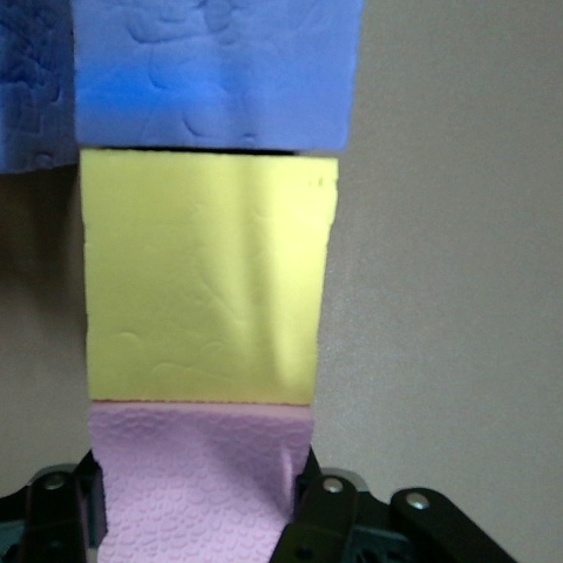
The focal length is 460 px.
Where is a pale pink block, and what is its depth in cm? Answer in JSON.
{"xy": [199, 475], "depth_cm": 12.2}
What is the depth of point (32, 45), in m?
0.11
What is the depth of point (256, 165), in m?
0.10
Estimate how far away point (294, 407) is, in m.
0.12
